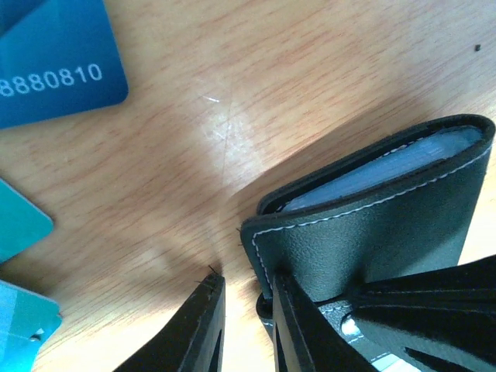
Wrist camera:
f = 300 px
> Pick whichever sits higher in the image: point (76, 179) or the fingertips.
point (76, 179)
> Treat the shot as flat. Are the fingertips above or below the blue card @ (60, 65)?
below
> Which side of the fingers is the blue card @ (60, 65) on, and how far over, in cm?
left 3.0 centimeters
